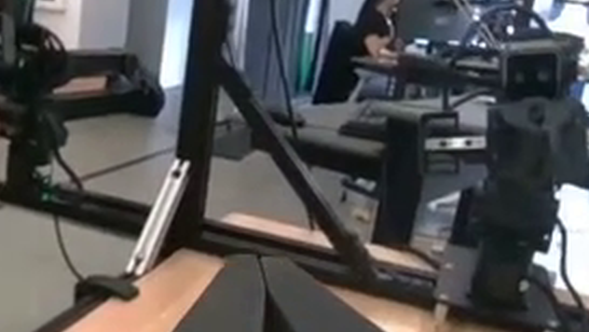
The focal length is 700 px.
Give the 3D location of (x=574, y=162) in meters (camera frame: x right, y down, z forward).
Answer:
(0.222, -0.002, 0.595)

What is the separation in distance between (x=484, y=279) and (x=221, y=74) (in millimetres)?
363

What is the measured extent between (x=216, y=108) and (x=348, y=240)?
213 mm

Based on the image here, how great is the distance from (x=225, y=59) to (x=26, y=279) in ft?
6.565

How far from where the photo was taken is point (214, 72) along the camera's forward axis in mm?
789

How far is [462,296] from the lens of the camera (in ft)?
2.551

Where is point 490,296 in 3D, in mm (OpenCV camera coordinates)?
(205, 140, 771)

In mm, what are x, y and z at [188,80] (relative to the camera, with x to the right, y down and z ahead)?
(-123, -97, 796)

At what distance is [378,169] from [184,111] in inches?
22.99

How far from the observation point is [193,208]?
0.832m

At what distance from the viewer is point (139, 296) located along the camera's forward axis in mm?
687

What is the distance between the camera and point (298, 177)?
0.793m

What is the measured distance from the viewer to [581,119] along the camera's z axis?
23.22 inches

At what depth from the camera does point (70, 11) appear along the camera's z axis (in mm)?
5484

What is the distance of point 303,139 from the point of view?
137.0 cm

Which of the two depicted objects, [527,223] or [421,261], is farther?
[421,261]

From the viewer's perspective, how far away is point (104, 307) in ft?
2.139

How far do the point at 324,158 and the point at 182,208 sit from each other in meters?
0.569

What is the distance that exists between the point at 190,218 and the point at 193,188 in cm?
3.8
